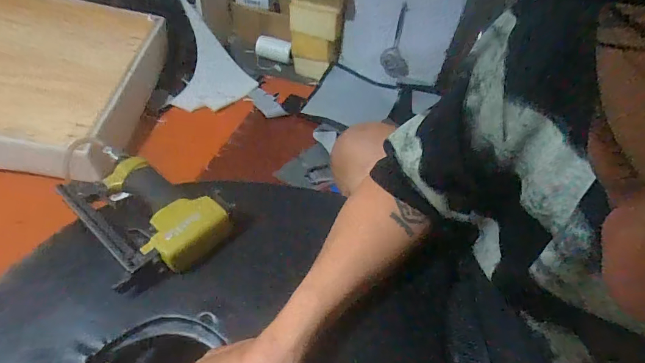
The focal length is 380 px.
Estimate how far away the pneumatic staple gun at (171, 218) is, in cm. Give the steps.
Endpoints: (57, 186), (232, 227)
True span ≈ 21.3 cm
Span in pixels = √((232 − 57)² + (227 − 186)²) = 180 px
Distance from the camera = focal length × true span ÷ span in pixels = 380 × 21.3 ÷ 180 = 45.0 cm
